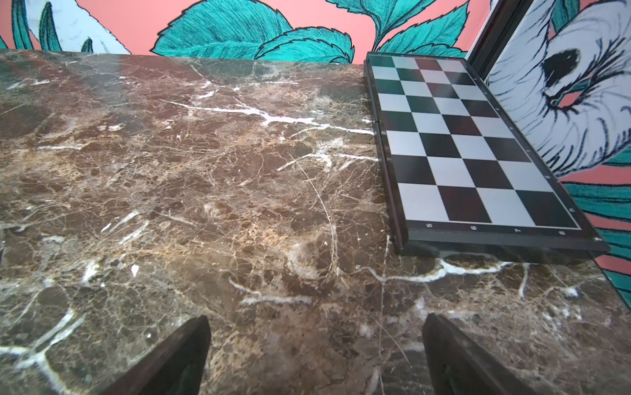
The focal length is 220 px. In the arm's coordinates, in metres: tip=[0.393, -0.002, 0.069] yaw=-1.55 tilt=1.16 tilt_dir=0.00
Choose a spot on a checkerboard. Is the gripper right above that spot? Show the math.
Checkerboard: at (470, 180)
Going straight down, the gripper lands at: (308, 351)
Gap right in the picture ≈ 0.128 m
Gap up in the picture ≈ 0.109 m
Picture right, in the arm's axes = (cos(yaw), sin(yaw)) = (cos(-1.55), sin(-1.55)) = (0.021, -1.000)
Picture up, in the arm's axes = (-sin(yaw), cos(yaw)) = (1.000, 0.021)
Move = gap right · picture right + gap up · picture up = 0.128 · (0.021, -1.000) + 0.109 · (1.000, 0.021) = (0.112, -0.126) m
Goal = tip + move = (0.393, -0.002) + (0.112, -0.126) = (0.505, -0.128) m
Distance to move = √(0.112² + (-0.126)²) = 0.169 m
Lined up (within 0.02 m)? 0.169 ≥ 0.02, so no
